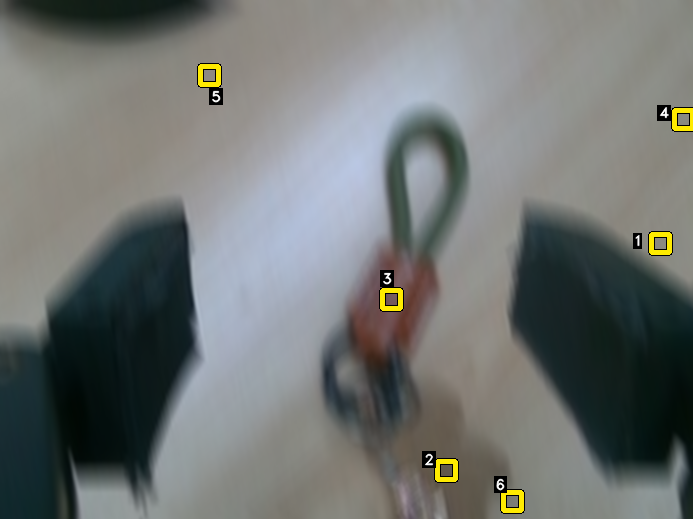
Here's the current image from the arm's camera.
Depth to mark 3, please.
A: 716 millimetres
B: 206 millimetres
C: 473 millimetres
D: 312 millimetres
B
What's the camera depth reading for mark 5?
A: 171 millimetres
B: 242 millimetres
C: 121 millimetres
B
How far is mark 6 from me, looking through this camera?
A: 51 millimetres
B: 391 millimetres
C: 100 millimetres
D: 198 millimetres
D
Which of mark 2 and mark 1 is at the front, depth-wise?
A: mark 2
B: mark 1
A
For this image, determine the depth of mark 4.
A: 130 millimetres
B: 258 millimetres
B
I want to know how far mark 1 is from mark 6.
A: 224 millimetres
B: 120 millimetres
B
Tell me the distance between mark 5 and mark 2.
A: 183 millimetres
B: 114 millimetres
A
